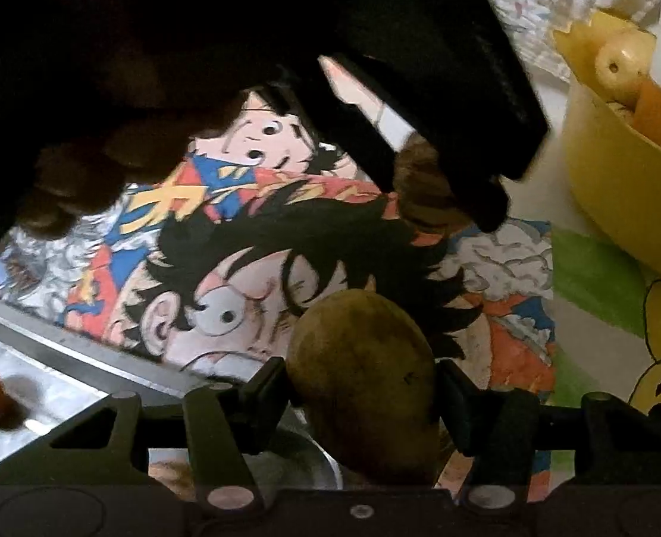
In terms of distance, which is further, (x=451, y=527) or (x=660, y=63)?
(x=660, y=63)

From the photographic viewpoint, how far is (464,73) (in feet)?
0.31

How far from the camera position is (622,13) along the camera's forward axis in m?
0.24

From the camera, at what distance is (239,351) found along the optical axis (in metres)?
0.21

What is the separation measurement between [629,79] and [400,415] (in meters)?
0.26

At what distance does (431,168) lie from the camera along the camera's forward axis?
0.17 meters

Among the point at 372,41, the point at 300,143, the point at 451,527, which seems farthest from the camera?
the point at 300,143

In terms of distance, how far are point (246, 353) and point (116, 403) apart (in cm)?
12.9

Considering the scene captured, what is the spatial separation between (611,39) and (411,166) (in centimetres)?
20.4

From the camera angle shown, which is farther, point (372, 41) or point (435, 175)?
point (435, 175)

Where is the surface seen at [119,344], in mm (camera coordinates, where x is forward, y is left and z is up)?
(215, 113, -40)

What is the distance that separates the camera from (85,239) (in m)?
0.25

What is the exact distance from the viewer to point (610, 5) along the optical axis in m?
0.23

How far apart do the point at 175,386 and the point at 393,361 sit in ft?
0.38

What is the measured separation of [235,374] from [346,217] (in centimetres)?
11.0

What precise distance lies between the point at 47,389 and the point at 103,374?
0.04m

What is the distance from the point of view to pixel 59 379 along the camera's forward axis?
0.658ft

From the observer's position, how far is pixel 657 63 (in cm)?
17.9

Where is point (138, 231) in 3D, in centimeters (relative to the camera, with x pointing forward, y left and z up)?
(25.7, 11.9, 2.2)

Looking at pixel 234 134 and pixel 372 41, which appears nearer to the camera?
pixel 372 41

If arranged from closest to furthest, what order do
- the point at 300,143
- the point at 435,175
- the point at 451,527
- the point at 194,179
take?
1. the point at 451,527
2. the point at 435,175
3. the point at 194,179
4. the point at 300,143

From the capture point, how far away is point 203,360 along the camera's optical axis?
21.0cm

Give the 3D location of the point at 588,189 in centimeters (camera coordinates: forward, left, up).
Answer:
(22.7, -15.1, 4.7)
